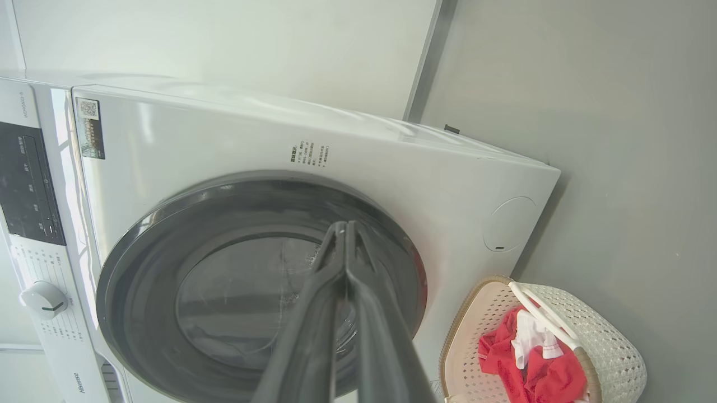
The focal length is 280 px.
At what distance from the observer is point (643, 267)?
347mm

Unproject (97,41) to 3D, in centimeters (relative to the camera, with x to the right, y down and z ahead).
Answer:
(-71.0, -49.2, 70.9)

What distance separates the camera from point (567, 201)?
1.513 ft

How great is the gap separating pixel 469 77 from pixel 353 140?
23.61 inches

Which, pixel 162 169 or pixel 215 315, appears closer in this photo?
pixel 162 169

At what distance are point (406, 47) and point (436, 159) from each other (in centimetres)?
66.3

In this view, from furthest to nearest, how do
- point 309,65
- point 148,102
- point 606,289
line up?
1. point 309,65
2. point 606,289
3. point 148,102

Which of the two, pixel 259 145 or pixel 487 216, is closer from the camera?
pixel 259 145

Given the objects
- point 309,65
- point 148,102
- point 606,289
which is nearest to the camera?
point 148,102

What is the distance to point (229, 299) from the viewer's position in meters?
0.444

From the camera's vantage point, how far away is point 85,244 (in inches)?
14.04

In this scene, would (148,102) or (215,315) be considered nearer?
(148,102)

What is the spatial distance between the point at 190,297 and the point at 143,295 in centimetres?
6.0

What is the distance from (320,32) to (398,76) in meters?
0.277

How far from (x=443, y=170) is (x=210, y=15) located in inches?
31.24

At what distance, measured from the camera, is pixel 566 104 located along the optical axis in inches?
18.92

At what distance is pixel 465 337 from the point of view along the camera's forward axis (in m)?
0.499

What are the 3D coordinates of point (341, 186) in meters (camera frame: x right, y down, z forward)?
(-0.022, -0.047, 0.366)

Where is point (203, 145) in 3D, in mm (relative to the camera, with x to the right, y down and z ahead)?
(-184, -91, 325)

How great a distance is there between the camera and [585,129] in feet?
1.456

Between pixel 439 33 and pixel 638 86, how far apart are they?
2.247 feet

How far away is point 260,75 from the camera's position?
0.830 meters

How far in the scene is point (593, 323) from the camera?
0.357m
